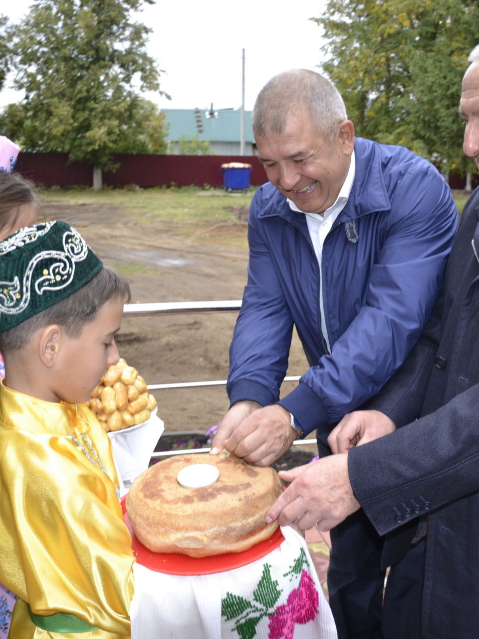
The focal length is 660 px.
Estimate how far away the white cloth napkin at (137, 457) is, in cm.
221.1
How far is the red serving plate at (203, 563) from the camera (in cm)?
149.9
